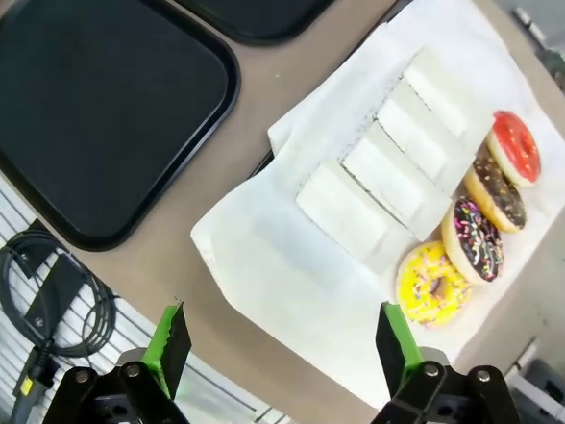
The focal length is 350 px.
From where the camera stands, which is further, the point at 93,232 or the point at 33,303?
the point at 33,303

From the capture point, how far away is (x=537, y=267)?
14.61 inches

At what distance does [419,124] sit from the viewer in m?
0.316

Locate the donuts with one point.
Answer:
(473,238)

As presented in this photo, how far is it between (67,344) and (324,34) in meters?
0.602

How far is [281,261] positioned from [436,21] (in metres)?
0.320

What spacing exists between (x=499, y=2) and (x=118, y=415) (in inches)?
76.74

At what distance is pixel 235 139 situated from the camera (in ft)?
1.131

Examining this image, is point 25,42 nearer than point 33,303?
Yes

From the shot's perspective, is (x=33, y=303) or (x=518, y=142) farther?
(x=33, y=303)

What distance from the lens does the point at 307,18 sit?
0.339 meters

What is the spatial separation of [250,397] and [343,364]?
238mm

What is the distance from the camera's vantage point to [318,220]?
1.058 ft

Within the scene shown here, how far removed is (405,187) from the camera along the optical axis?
314 millimetres

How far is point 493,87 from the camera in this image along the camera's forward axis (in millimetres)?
340

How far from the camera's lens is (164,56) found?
329 mm

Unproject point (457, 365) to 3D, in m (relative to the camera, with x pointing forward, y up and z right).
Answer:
(0.374, -0.195, 0.224)

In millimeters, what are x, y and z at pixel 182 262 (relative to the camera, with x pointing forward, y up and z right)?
(347, -53, -104)
